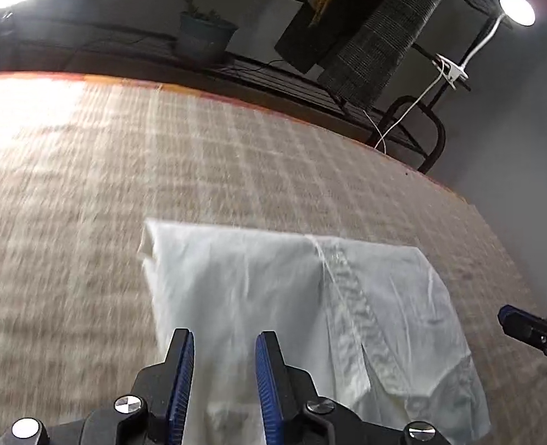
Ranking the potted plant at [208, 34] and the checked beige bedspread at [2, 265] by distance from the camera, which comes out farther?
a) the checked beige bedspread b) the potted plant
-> b
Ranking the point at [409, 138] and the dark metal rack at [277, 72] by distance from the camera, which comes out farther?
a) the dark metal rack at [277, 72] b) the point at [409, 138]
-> b
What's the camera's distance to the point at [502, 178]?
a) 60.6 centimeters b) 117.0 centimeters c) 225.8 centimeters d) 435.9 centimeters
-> b
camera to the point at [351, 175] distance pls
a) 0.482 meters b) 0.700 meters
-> a
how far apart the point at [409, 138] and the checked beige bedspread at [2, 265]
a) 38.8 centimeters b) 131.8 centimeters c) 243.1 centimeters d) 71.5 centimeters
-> b
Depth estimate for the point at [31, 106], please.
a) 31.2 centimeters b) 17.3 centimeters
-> a
